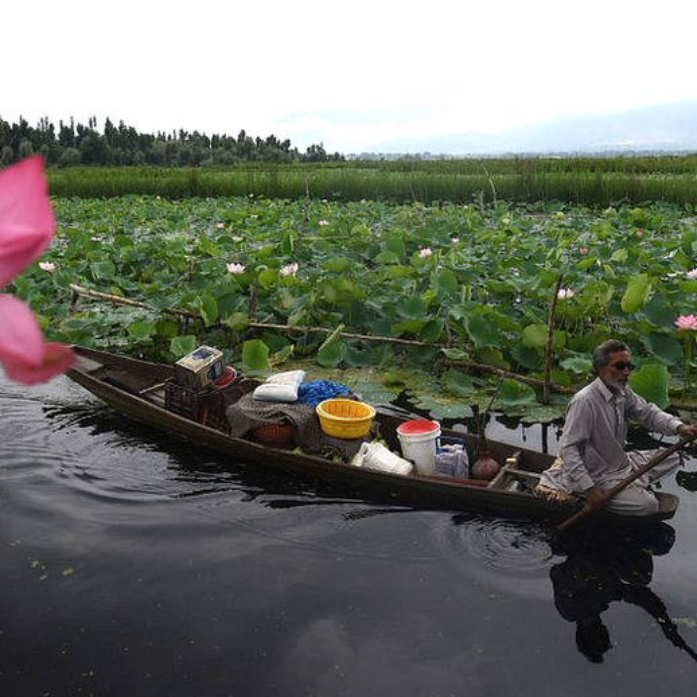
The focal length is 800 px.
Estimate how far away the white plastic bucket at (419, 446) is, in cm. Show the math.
Endpoints: (420, 418), (420, 475)
True size ≈ 39.3 cm
Size in the image = 475 - 418 = 57 px
Depth = focal length × true size / size in the image = 800 × 39.3 / 57 = 551.6 cm
